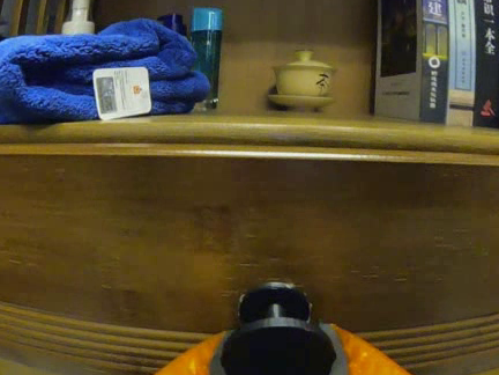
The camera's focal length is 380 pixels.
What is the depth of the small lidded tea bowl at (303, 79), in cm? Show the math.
Real size ≈ 7.3 cm
Edges: (274, 79), (332, 83)
Size in pixels = √((332 − 274)² + (83 − 79)²) = 58 px
Distance from the camera = focal length × real size / size in pixels = 380 × 7.3 / 58 = 47.8 cm
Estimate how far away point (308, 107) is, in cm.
46.5
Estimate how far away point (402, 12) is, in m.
0.406
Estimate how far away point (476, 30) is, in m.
0.354
